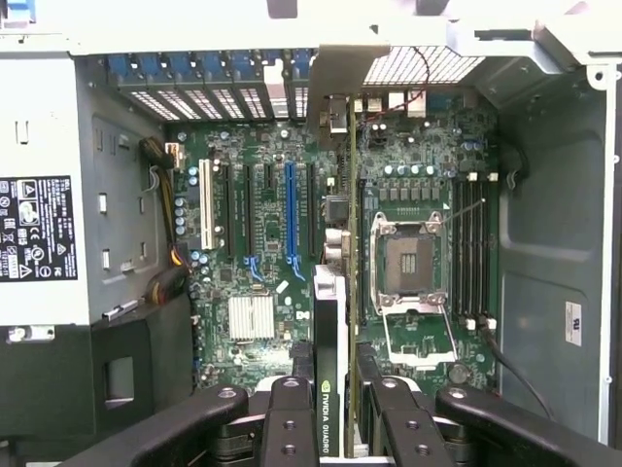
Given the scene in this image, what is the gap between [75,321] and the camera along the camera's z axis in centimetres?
23.8

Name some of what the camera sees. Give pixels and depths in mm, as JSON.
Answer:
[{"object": "CPU socket", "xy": [410, 263], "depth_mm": 384}, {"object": "motherboard", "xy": [267, 195], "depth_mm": 380}, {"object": "gpu", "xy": [330, 374], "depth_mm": 128}]

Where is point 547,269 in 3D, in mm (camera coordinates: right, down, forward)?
(193, 26, 309)

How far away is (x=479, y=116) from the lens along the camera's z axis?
1.239 feet

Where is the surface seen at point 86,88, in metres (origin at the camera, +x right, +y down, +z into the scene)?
(-0.143, -0.096, 0.243)

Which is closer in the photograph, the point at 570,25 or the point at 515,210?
the point at 570,25

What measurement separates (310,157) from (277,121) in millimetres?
48

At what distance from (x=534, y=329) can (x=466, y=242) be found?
9.8 centimetres

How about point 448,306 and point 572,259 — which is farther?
point 448,306

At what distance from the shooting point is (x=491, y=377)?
392mm

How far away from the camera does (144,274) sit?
326 mm

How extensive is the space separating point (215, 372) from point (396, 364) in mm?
181

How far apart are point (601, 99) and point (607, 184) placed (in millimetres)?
53

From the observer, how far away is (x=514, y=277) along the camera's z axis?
1.179 ft

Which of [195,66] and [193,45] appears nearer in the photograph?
[193,45]

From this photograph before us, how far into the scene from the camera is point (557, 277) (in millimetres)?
297

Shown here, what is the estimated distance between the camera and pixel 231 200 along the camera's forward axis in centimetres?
37.9

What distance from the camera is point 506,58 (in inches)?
10.15
